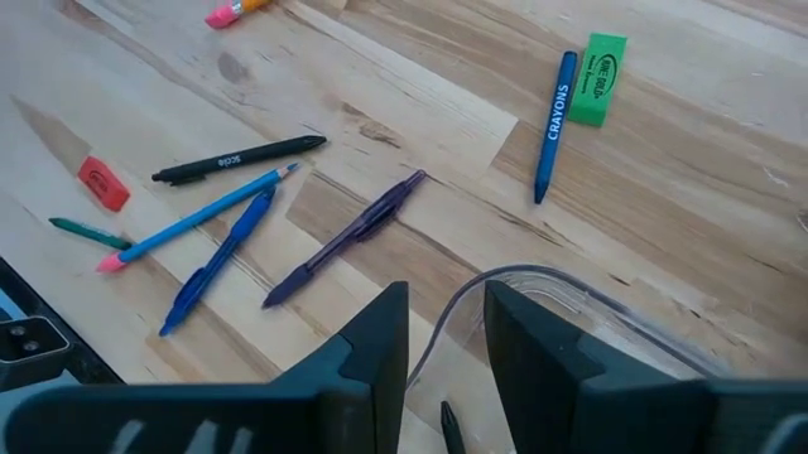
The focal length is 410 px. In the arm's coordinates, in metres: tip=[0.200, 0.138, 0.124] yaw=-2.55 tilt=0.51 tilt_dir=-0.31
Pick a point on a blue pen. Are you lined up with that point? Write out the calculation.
Blue pen: pixel (562, 95)
Where the gripper would land: (508, 267)
Error right in the image ~ 0.031 m
Error up in the image ~ 0.098 m
Image right, in the arm's axes = (cos(yaw), sin(yaw)) = (cos(-2.55), sin(-2.55)) = (-0.830, -0.558)
Image up, in the arm's axes = (-sin(yaw), cos(yaw)) = (0.558, -0.830)
Move = error right * image right + error up * image up = 0.031 * (-0.830, -0.558) + 0.098 * (0.558, -0.830) = (0.029, -0.099) m
New position = tip + move = (0.200, 0.138) + (0.029, -0.099) = (0.229, 0.039) m
Distance to move = sqrt(0.029**2 + (-0.099)**2) = 0.103 m
Lined up (within 0.02 m)? 0.103 >= 0.02, so no
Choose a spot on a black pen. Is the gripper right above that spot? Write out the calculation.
Black pen: pixel (190, 172)
Where the gripper would land: (508, 267)
Error right in the image ~ -0.228 m
Error up in the image ~ 0.065 m
Image right, in the arm's axes = (cos(yaw), sin(yaw)) = (cos(-2.55), sin(-2.55)) = (-0.830, -0.558)
Image up, in the arm's axes = (-sin(yaw), cos(yaw)) = (0.558, -0.830)
Move = error right * image right + error up * image up = -0.228 * (-0.830, -0.558) + 0.065 * (0.558, -0.830) = (0.226, 0.073) m
New position = tip + move = (0.200, 0.138) + (0.226, 0.073) = (0.426, 0.211) m
Distance to move = sqrt(0.226**2 + 0.073**2) = 0.237 m
Lined up (within 0.02 m)? 0.237 >= 0.02, so no
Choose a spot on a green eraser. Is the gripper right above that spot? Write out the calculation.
Green eraser: pixel (596, 82)
Where the gripper would land: (508, 267)
Error right in the image ~ 0.050 m
Error up in the image ~ 0.103 m
Image right, in the arm's axes = (cos(yaw), sin(yaw)) = (cos(-2.55), sin(-2.55)) = (-0.830, -0.558)
Image up, in the arm's axes = (-sin(yaw), cos(yaw)) = (0.558, -0.830)
Move = error right * image right + error up * image up = 0.050 * (-0.830, -0.558) + 0.103 * (0.558, -0.830) = (0.016, -0.113) m
New position = tip + move = (0.200, 0.138) + (0.016, -0.113) = (0.216, 0.025) m
Distance to move = sqrt(0.016**2 + (-0.113)**2) = 0.114 m
Lined up (within 0.02 m)? 0.114 >= 0.02, so no
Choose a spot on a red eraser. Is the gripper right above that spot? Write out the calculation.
Red eraser: pixel (96, 175)
Where the gripper would land: (508, 267)
Error right in the image ~ -0.330 m
Error up in the image ~ 0.069 m
Image right, in the arm's axes = (cos(yaw), sin(yaw)) = (cos(-2.55), sin(-2.55)) = (-0.830, -0.558)
Image up, in the arm's axes = (-sin(yaw), cos(yaw)) = (0.558, -0.830)
Move = error right * image right + error up * image up = -0.330 * (-0.830, -0.558) + 0.069 * (0.558, -0.830) = (0.312, 0.127) m
New position = tip + move = (0.200, 0.138) + (0.312, 0.127) = (0.512, 0.265) m
Distance to move = sqrt(0.312**2 + 0.127**2) = 0.337 m
Lined up (within 0.02 m)? 0.337 >= 0.02, so no
